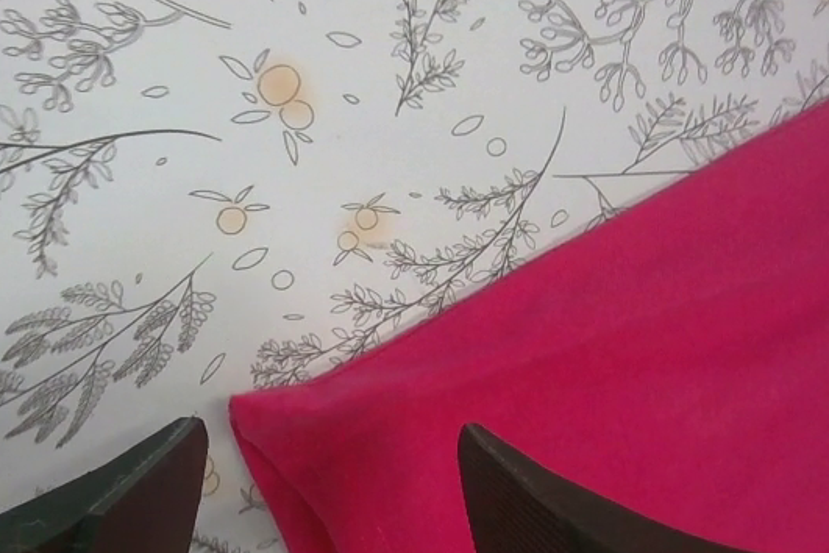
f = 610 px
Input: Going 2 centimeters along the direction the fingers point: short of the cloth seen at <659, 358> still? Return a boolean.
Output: True
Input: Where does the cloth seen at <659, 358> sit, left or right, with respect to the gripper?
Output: Right
